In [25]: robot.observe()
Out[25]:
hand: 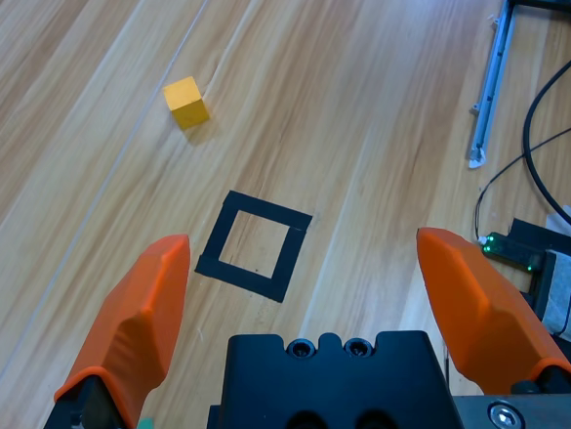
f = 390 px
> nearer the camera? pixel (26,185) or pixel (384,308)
Pixel (384,308) is nearer.
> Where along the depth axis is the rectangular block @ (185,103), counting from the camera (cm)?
It's roughly 45.1 centimeters from the lens.
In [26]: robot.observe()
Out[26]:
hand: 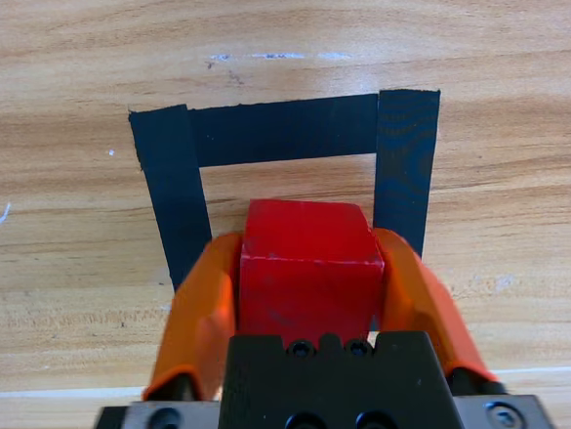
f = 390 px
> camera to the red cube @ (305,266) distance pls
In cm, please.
Depth: 10.5 centimeters.
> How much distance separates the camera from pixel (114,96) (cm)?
The depth is 12.5 centimeters.
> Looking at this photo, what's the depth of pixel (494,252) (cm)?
It's roughly 15.1 centimeters from the lens.
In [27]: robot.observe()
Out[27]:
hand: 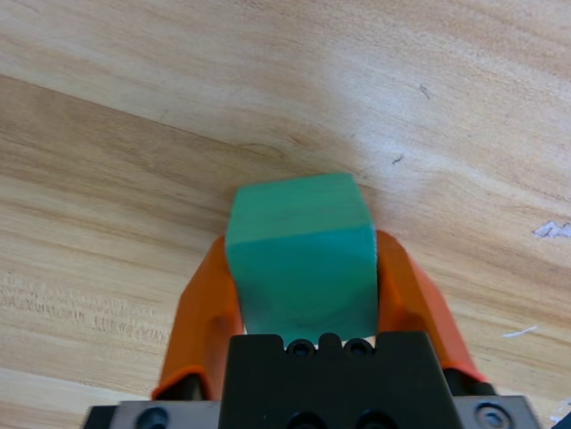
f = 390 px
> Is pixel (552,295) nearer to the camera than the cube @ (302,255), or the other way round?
The closer one is the cube @ (302,255).
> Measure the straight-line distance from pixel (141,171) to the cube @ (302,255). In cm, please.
About 6.7 centimeters apart.
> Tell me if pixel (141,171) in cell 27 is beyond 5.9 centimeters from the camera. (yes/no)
yes
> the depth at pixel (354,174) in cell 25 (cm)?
That's 44.3 centimeters.
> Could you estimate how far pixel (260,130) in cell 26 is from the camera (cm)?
13.0 centimeters from the camera.
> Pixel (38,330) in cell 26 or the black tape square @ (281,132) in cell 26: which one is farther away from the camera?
Pixel (38,330) in cell 26 is the more distant one.
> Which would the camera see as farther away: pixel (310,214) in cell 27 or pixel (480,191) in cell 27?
I think pixel (480,191) in cell 27.
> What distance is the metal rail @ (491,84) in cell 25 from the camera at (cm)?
Depth: 45.7 centimeters.
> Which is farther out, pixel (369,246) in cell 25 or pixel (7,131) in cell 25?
Pixel (7,131) in cell 25 is farther.
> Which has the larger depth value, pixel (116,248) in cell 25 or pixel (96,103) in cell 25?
Pixel (96,103) in cell 25 sits farther back.
